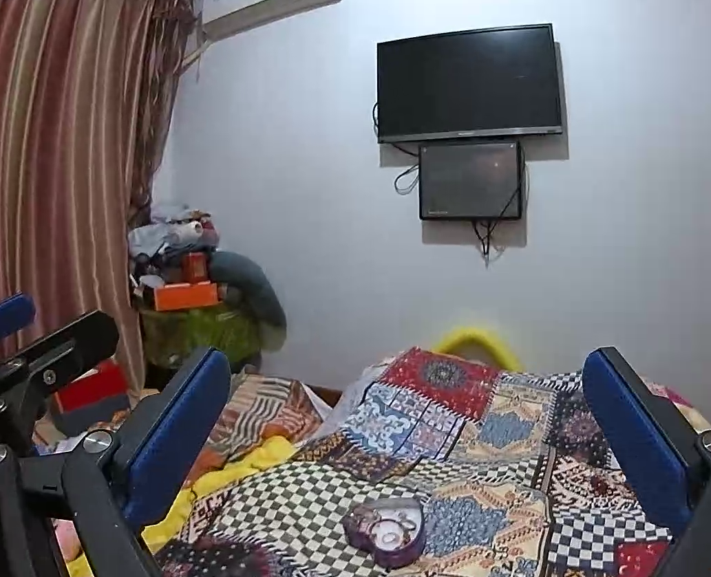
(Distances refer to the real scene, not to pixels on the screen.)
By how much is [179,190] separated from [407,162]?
1.371 metres

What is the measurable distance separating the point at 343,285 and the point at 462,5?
4.331 feet

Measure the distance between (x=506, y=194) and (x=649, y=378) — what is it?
0.941 m

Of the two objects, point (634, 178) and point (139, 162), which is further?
point (139, 162)

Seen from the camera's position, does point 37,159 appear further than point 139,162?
No

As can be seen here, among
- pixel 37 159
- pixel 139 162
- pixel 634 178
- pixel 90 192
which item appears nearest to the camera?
pixel 634 178

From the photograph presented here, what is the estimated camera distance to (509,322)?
1.586 meters

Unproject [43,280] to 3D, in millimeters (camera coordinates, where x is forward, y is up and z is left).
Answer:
(1545, -17, 1411)

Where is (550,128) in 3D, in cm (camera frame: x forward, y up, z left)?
(132.5, 55.9, -69.0)

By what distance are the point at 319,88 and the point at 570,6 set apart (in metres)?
1.168

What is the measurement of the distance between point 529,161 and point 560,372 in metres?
0.837

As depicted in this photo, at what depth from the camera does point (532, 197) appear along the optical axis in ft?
4.806

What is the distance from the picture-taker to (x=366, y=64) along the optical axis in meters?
1.669

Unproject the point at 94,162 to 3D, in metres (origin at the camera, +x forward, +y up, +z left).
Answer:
(1.730, 0.558, 1.290)

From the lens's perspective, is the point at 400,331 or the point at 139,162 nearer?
the point at 400,331

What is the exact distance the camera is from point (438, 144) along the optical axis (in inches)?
59.88

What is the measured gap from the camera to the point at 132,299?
184.3cm

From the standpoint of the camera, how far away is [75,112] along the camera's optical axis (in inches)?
63.61

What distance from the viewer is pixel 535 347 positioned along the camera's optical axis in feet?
5.108

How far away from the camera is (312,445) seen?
0.796 m

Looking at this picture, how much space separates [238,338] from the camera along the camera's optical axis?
1.924m

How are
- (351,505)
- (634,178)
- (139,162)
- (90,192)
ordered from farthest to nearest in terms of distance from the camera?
1. (139,162)
2. (90,192)
3. (634,178)
4. (351,505)

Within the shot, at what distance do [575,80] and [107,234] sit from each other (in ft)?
7.086
